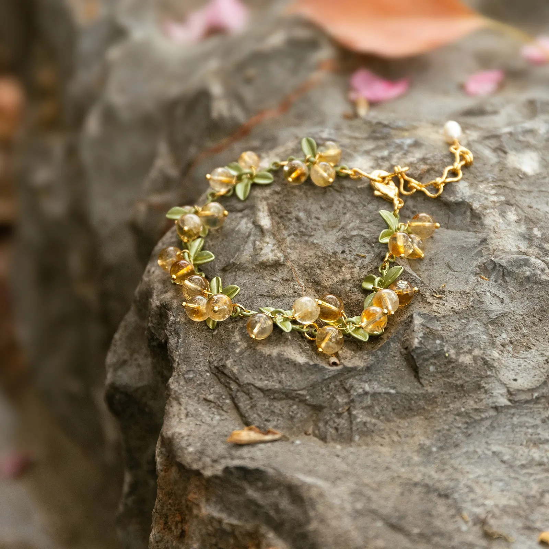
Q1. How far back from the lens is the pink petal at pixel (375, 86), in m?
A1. 0.251 m

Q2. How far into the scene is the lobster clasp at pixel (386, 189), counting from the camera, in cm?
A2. 21.4 cm

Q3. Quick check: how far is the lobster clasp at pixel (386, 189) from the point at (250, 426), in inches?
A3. 2.6 in

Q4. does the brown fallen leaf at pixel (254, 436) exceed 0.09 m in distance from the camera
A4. Yep

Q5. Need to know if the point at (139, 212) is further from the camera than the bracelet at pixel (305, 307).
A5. Yep

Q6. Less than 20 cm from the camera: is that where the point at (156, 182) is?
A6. Nope

